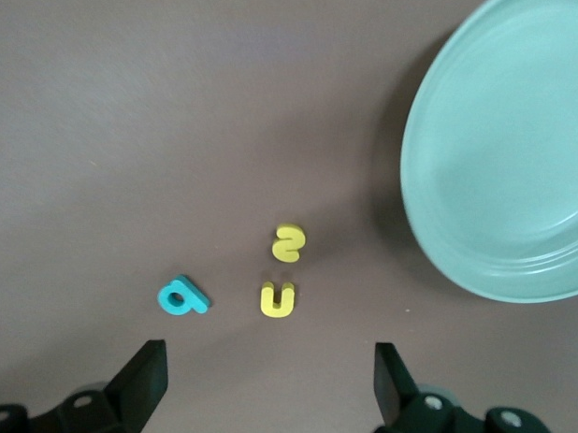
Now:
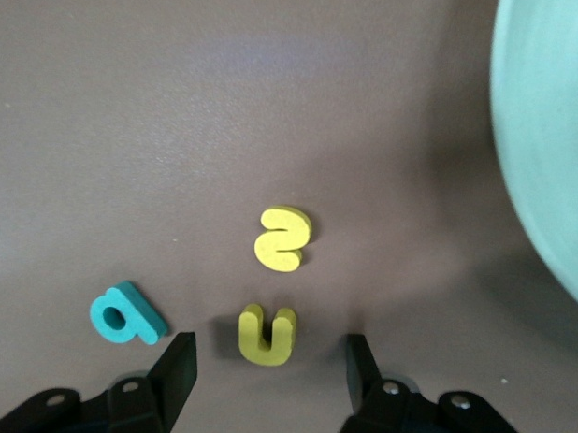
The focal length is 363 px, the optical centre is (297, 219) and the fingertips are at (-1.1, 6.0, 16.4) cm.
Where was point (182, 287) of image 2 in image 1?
[221, 276]
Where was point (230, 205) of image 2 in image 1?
[253, 223]
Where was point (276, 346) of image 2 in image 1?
[283, 305]
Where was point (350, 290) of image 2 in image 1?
[324, 269]
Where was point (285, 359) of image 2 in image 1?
[289, 312]
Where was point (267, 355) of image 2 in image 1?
[278, 311]
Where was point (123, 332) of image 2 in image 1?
[183, 307]
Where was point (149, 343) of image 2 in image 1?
[201, 312]
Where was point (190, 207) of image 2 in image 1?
[226, 226]
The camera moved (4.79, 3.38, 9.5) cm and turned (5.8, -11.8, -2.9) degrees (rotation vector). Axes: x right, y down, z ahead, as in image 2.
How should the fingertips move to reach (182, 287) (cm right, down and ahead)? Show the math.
In image 1: (221, 276)
Lens distortion: small
Without the rotation = (221, 276) rotated by (-5.8, 11.8, 2.9) degrees = (292, 311)
Shift in x = 292 - 182 = 110 px
Pixels from centre = 292 - 297 = -5 px
Depth = (focal length * move right - pixels from centre * move ahead) / shift = (363 * 4.79 - (-5) * 9.5) / 110 = (1738.77 - (-47.5)) / 110 = 1786.27 / 110 = 16.2 cm
Right of the camera = (x - centre x) * depth / focal length = (182 - 297) * 16.2 / 363 = -5.1 cm
Down from the camera = (y - centre y) * depth / focal length = (287 - 219) * 16.2 / 363 = 3.0 cm
Offset = (right, down, depth) - fingertips = (-5.1, 3.0, 16.2) - (-1.1, 6.0, 16.4) = (-4.0, -3.0, -0.2) cm
Would the fingertips close on that exact spot? no
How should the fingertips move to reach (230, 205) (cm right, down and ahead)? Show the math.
In image 1: (253, 223)
Lens distortion: small
Without the rotation = (253, 223) rotated by (-5.8, 11.8, 2.9) degrees = (327, 260)
Shift in x = 327 - 230 = 97 px
Pixels from centre = 327 - 297 = 30 px
Depth = (focal length * move right - pixels from centre * move ahead) / shift = (363 * 4.79 - 30 * 9.5) / 97 = (1738.77 - 285) / 97 = 1453.77 / 97 = 15.0 cm
Right of the camera = (x - centre x) * depth / focal length = (230 - 297) * 15.0 / 363 = -2.8 cm
Down from the camera = (y - centre y) * depth / focal length = (205 - 219) * 15.0 / 363 = -0.6 cm
Offset = (right, down, depth) - fingertips = (-2.8, -0.6, 15.0) - (-1.1, 6.0, 16.4) = (-1.7, -6.6, -1.4) cm
Would the fingertips close on that exact spot? no
